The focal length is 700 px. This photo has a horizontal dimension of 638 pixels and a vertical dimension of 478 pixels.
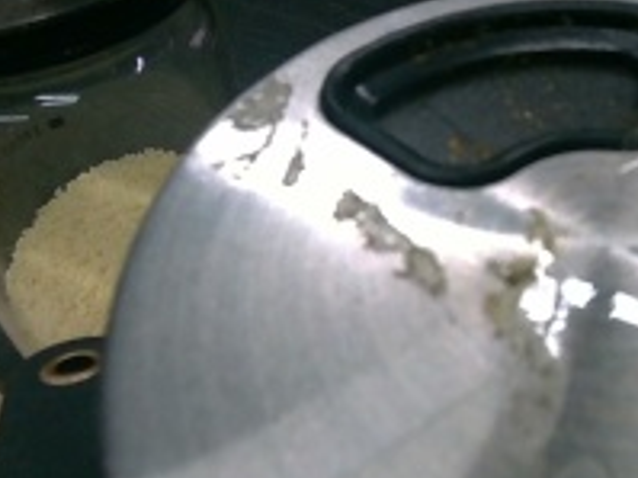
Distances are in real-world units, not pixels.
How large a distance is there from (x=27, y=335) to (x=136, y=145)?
0.047m

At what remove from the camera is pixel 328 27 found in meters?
0.269

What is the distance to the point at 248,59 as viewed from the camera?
0.258 m

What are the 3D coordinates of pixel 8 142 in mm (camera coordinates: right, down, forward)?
(-44, -14, 111)

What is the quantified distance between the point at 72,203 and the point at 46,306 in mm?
29

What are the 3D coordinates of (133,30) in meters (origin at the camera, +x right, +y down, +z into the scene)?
(-0.026, -0.030, 0.105)

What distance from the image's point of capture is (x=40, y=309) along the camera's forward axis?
0.141 metres

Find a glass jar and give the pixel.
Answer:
(81,184)

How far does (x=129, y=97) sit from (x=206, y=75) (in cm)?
1.2

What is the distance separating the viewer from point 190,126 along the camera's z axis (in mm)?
116

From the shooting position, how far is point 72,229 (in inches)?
4.87

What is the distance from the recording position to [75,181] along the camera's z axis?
0.117 metres

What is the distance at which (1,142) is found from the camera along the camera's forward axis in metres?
0.111

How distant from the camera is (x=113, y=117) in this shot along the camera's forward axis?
11.2cm

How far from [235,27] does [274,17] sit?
1.5cm
